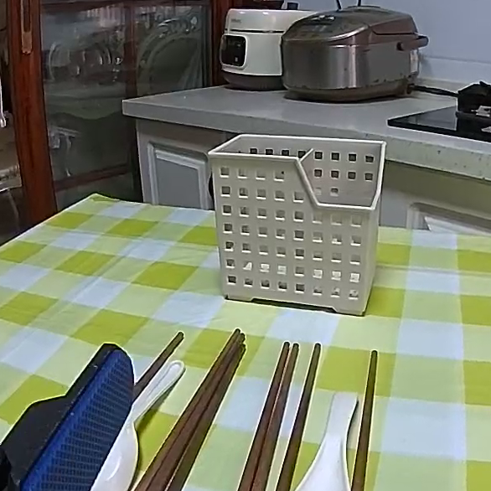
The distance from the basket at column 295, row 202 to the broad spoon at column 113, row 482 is 0.272 metres.
